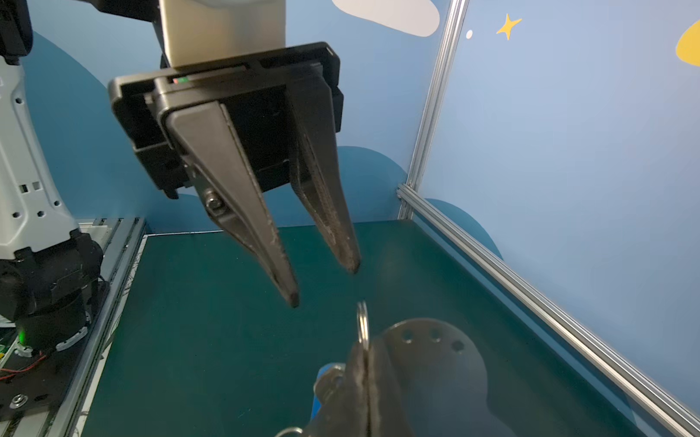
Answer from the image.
the point at column 581, row 348 vs the point at column 428, row 165 nearer: the point at column 581, row 348
the point at column 634, row 175 depth (from camera): 45.3 cm
camera range to the point at column 238, row 95: 12.1 cm
the point at column 284, row 64 range from camera: 14.2 cm
range to the point at column 602, row 132: 48.7 cm
viewer distance to the point at column 606, row 113: 47.7 cm
the point at column 428, row 165 to the point at column 581, row 348 dist: 57.8 cm
